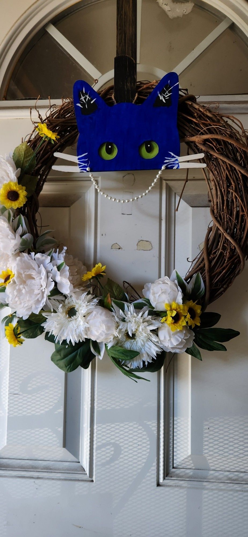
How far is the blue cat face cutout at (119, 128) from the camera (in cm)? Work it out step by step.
Edge pixels: (76, 120), (177, 120)
Physical size ≈ 22.0 cm
Apparent size = 177 − 76 = 101 px
Focal length ≈ 350 px
Depth = focal length × physical size / apparent size = 350 × 22.0 / 101 = 76.2 cm
